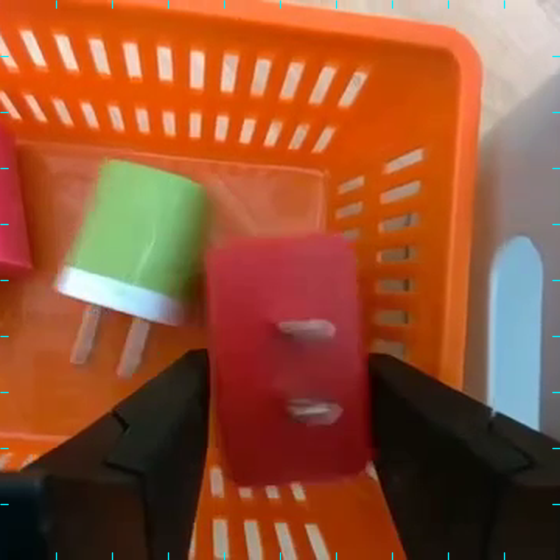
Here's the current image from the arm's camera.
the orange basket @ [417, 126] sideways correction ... Right by 29 mm
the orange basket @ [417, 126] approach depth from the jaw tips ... 17 mm
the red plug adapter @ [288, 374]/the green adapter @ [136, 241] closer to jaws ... The red plug adapter
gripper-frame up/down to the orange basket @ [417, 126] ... Up by 49 mm
